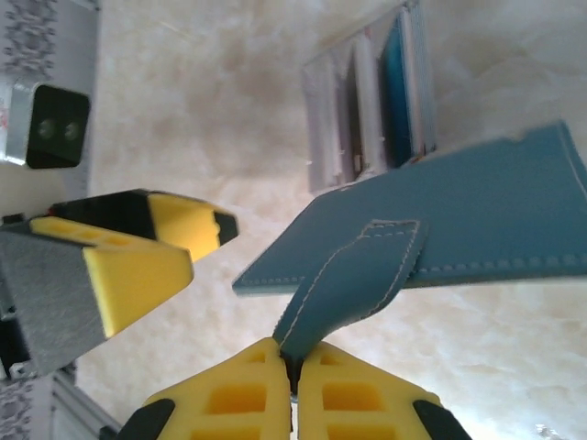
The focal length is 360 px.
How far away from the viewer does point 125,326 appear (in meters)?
0.135

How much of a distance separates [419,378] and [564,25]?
25.0cm

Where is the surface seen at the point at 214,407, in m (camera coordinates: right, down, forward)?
(-0.015, 0.034, 0.067)

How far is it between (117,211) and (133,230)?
0.052 feet

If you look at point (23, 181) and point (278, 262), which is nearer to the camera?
point (278, 262)

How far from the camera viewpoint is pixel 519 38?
23.1cm

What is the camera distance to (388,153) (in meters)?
0.224

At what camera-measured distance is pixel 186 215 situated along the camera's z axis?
0.235 meters

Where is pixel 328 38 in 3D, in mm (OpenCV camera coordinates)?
(32, -167, 322)

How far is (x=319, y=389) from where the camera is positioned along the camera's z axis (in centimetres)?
6.7

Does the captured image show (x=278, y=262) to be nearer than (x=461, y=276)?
No

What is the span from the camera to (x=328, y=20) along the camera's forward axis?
322 mm

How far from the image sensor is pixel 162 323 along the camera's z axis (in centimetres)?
47.2

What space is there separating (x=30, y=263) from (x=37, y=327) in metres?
0.025

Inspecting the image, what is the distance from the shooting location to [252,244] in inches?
14.70

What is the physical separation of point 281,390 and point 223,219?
178 millimetres

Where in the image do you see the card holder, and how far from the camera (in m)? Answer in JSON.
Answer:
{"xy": [468, 225], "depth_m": 0.096}
